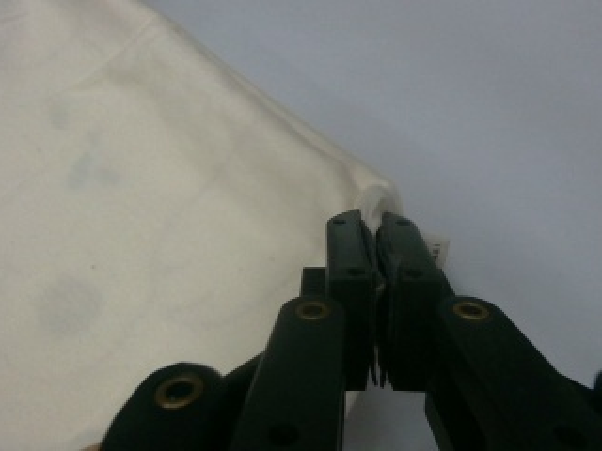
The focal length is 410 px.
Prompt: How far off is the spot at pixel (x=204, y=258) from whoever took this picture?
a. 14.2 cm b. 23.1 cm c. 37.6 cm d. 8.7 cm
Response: a

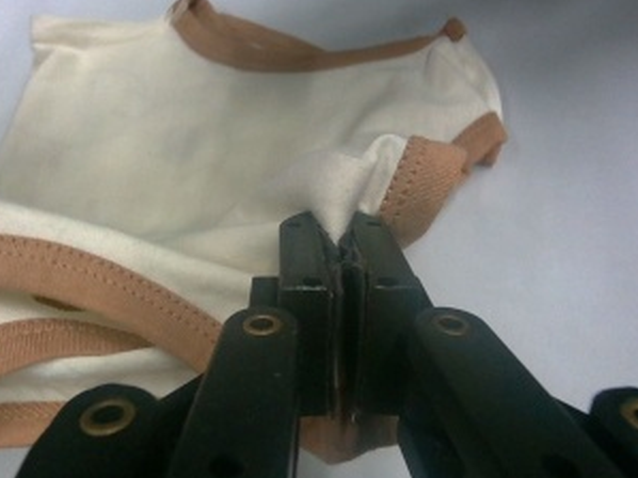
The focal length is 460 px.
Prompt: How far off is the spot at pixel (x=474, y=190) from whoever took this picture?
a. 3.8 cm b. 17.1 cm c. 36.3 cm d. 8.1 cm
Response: b

